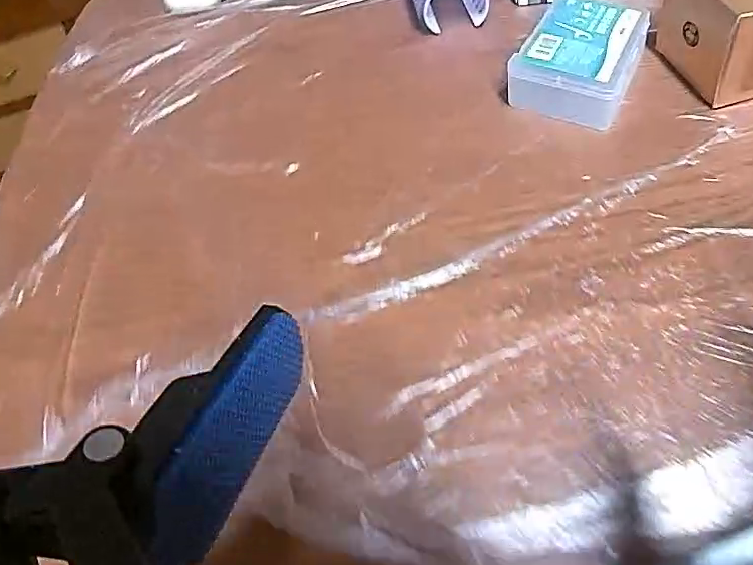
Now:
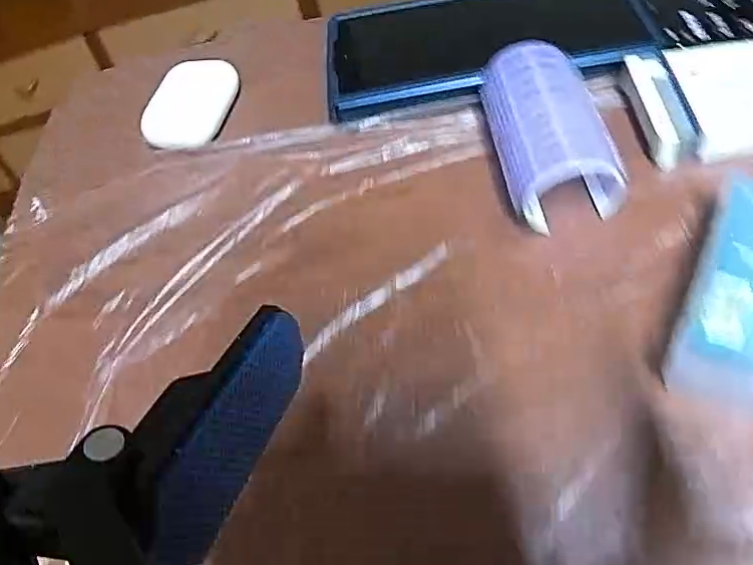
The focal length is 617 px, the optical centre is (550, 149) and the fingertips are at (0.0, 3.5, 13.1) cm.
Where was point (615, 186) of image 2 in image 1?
out of view
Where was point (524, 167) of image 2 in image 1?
out of view
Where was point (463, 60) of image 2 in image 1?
out of view
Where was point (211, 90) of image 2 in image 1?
out of view
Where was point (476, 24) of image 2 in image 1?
out of view
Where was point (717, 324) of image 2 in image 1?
[535, 51]
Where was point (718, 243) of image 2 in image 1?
[543, 18]
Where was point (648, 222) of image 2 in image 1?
[509, 30]
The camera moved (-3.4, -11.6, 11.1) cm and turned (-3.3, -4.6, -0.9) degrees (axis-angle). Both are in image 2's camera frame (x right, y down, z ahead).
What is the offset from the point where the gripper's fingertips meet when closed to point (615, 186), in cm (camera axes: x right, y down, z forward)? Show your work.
In image 1: out of view, so can't triangulate
Depth ≈ 23.1 cm
Right of the camera = (x − centre x) × depth / focal length = (615 − 550) × 23.1 / 617 = 2.4 cm
Down from the camera = (y − centre y) × depth / focal length = (186 − 149) × 23.1 / 617 = 1.4 cm
Offset = (right, down, depth) − fingertips = (2.4, 1.4, 23.1) − (0.0, 3.5, 13.1) = (2.4, -2.1, 10.0) cm
Would closing now pinch that exact spot? no
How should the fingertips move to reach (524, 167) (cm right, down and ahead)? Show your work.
In image 1: out of view, so can't triangulate
Depth ≈ 21.9 cm
Right of the camera = (x − centre x) × depth / focal length = (524 − 550) × 21.9 / 617 = -0.9 cm
Down from the camera = (y − centre y) × depth / focal length = (167 − 149) × 21.9 / 617 = 0.6 cm
Offset = (right, down, depth) − fingertips = (-0.9, 0.6, 21.9) − (0.0, 3.5, 13.1) = (-0.9, -2.9, 8.8) cm
Would closing now pinch that exact spot? no
